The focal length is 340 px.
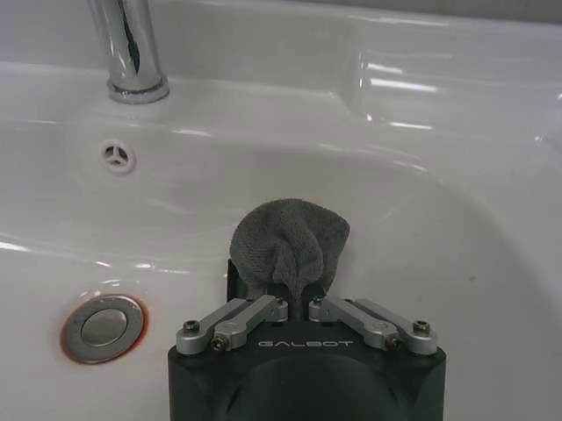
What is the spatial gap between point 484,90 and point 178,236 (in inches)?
11.55

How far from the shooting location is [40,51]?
12.22 inches

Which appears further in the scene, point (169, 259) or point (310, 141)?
point (169, 259)

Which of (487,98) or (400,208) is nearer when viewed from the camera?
(400,208)

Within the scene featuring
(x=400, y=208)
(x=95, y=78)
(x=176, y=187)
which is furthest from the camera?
(x=95, y=78)

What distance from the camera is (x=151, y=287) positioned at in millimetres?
296

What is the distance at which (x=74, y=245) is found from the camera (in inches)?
11.81

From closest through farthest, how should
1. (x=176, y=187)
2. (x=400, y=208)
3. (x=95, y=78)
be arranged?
(x=400, y=208) < (x=176, y=187) < (x=95, y=78)

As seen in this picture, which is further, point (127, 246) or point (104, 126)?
point (127, 246)

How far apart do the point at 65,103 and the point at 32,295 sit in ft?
0.53

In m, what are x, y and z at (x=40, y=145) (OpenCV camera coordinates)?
(-0.185, -0.054, 0.266)

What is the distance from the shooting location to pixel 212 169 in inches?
10.71

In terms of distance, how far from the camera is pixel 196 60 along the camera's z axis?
1.022 ft

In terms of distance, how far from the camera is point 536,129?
28.4cm

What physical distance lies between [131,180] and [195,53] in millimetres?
130

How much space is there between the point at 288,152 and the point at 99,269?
0.642 feet

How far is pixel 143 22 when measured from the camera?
25.3 cm

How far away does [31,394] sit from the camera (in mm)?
231

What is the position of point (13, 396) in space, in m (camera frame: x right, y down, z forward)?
(-0.177, 0.124, 0.229)

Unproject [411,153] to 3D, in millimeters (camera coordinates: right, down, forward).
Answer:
(103, -46, 260)

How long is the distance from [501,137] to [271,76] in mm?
203

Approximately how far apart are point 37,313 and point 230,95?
0.799 ft

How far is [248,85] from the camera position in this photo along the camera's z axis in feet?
1.05
